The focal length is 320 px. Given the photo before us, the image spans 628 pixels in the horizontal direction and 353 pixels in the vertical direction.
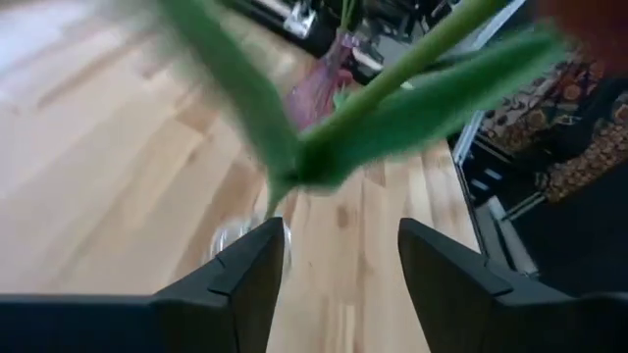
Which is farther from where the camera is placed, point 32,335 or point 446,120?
point 446,120

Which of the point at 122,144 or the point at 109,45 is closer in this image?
the point at 122,144

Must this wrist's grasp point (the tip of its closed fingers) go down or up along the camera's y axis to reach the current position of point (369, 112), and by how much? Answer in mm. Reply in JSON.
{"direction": "up", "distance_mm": 42}

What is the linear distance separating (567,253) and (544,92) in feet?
4.45

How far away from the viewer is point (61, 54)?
35.9cm

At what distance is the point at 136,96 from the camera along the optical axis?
0.38m

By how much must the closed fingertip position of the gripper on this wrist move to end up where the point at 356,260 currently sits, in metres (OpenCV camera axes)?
(0.039, 0.079, 0.272)

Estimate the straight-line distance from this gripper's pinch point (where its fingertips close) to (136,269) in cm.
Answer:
22.5

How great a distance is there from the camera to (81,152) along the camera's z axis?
29.9 cm

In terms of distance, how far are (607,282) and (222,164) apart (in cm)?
232.4

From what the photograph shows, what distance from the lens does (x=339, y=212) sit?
421mm

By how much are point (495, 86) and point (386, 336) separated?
0.30m

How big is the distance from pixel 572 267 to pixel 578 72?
1.46 metres

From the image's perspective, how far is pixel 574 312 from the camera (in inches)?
1.71

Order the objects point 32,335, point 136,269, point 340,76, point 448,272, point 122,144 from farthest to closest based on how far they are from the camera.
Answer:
1. point 340,76
2. point 122,144
3. point 136,269
4. point 448,272
5. point 32,335

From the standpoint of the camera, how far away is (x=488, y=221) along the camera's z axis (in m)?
2.53

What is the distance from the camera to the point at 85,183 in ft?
0.93

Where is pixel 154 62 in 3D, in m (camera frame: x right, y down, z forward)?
(-0.220, -0.159, 0.429)

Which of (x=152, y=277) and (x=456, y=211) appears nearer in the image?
(x=152, y=277)

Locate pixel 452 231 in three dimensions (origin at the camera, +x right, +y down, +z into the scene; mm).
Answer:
(225, 87, 520)

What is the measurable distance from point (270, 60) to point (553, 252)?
2.40m

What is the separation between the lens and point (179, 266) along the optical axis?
10.93 inches

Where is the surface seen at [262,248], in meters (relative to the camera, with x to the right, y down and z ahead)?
(-0.013, 0.017, 0.078)

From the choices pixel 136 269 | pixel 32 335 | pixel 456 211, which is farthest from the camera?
pixel 456 211

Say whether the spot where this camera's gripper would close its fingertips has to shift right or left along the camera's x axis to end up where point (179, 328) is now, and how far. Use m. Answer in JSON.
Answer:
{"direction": "left", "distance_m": 0.026}

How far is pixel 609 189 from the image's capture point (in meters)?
1.97

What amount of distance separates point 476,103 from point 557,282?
251.7 centimetres
